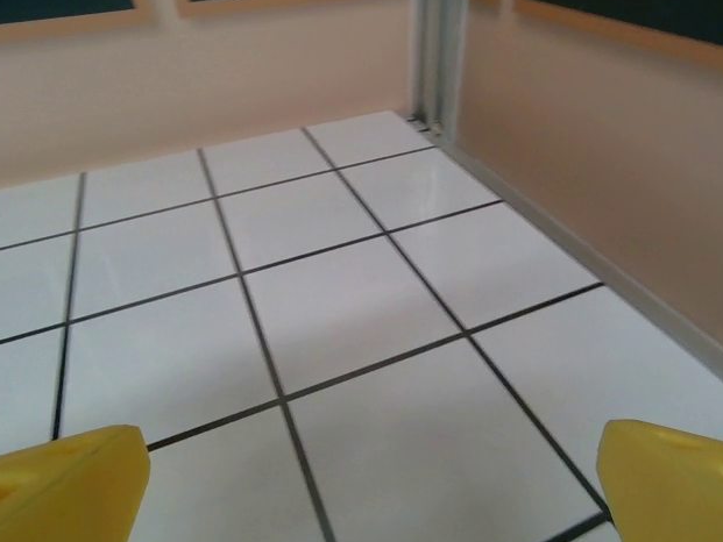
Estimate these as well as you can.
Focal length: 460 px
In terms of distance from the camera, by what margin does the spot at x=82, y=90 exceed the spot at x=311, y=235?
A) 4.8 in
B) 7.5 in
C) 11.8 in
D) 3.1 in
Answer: D) 3.1 in
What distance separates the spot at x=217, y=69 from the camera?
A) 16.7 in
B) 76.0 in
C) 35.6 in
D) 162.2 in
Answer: A) 16.7 in
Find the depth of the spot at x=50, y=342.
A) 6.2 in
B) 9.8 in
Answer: B) 9.8 in
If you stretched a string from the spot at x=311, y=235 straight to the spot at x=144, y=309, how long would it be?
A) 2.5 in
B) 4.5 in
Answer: B) 4.5 in
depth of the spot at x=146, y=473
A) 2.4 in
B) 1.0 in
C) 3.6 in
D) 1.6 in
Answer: C) 3.6 in
